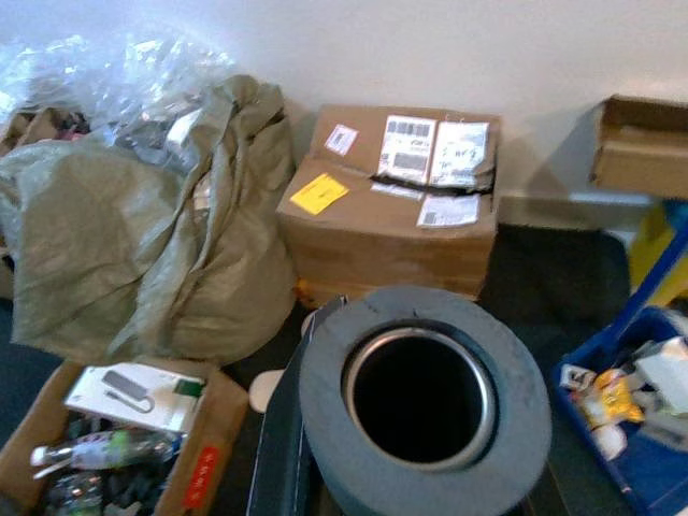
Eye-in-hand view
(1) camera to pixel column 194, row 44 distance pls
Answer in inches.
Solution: 33.9 inches
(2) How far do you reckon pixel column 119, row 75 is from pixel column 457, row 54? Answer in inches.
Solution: 24.7 inches
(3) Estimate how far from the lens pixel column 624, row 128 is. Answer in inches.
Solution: 29.1 inches
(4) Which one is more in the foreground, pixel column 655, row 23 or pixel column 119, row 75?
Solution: Pixel column 655, row 23
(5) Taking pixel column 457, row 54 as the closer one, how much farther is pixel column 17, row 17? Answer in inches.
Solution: 5.8 inches
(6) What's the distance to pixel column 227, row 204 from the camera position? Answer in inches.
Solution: 28.3 inches
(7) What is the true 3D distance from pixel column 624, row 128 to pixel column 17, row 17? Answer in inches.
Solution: 48.1 inches
